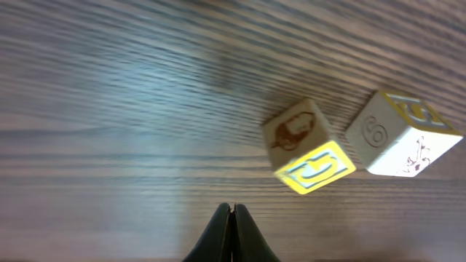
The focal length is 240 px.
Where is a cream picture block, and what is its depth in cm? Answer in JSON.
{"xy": [400, 135], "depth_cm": 10.2}
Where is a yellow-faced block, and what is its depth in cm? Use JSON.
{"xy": [309, 159], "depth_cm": 10.3}
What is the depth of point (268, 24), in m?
0.09
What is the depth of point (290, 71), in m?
0.10
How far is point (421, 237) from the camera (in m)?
0.29
